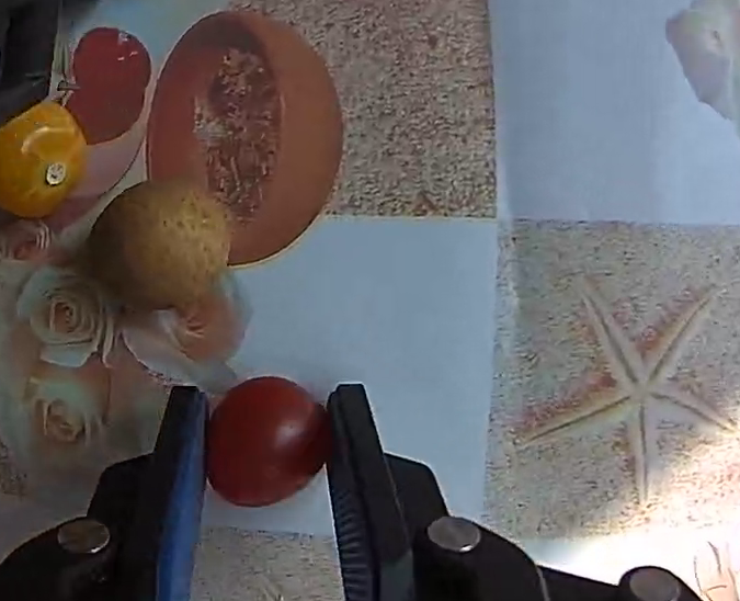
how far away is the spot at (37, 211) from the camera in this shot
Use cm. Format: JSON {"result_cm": 12.2}
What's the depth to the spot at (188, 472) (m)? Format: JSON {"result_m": 0.093}
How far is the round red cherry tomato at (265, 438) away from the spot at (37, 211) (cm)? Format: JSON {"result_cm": 6.4}
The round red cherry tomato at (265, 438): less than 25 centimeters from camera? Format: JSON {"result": true}
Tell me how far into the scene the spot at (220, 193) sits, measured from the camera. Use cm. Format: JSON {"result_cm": 13.3}
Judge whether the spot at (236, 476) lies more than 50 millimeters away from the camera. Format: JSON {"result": true}
